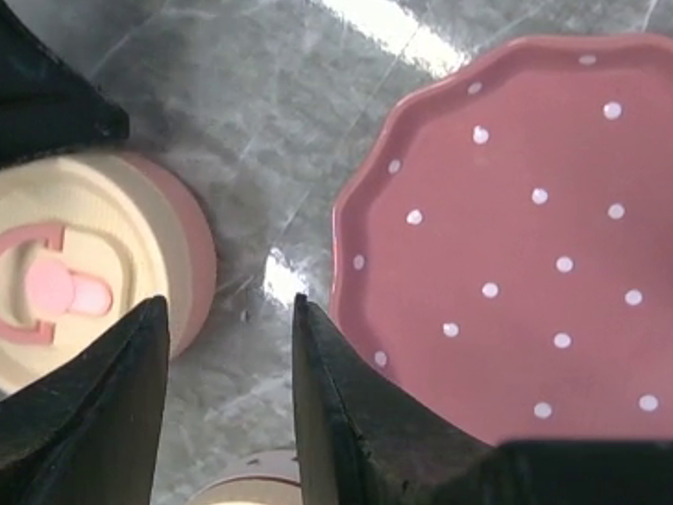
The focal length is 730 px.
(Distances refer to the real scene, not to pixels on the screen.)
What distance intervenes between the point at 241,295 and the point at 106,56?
0.14 m

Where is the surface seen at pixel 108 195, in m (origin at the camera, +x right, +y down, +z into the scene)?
(-0.095, -0.024, 0.295)

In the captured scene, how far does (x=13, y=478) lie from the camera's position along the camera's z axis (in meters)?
0.06

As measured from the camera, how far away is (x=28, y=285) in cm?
31.3

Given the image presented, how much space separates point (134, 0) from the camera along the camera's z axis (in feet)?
1.16

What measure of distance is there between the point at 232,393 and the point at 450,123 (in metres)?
0.17

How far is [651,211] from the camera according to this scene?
0.30 metres

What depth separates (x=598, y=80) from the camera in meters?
0.30

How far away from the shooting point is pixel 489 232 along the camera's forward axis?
32.0cm

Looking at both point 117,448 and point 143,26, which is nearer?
point 117,448

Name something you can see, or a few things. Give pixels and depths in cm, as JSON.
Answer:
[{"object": "red dotted plate", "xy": [590, 250], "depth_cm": 31.2}]

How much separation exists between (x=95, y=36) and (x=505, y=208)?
8.63 inches

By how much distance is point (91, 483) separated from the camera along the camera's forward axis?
86 mm

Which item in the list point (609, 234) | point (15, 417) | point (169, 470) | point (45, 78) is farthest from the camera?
point (169, 470)

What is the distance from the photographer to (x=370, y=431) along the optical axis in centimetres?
8.3

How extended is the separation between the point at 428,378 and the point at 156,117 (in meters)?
0.18

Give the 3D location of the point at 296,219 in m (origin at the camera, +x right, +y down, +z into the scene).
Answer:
(-0.020, -0.016, 0.348)

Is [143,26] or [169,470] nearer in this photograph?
[143,26]
